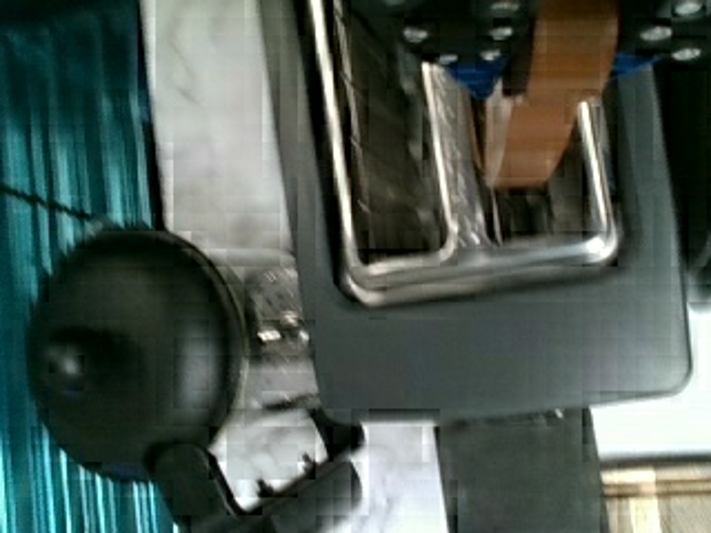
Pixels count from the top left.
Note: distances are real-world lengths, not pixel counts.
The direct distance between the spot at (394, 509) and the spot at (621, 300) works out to 26.1 centimetres.
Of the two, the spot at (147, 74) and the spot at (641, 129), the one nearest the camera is the spot at (641, 129).
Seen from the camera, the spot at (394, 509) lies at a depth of 43.0 centimetres.
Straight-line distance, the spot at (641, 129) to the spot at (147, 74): 39.2 centimetres.
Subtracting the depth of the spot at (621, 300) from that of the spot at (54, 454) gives 30.9 centimetres.
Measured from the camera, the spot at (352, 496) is 34.3 centimetres away.
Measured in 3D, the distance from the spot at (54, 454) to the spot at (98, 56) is 30.0 centimetres.
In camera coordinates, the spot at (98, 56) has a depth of 52.4 centimetres.
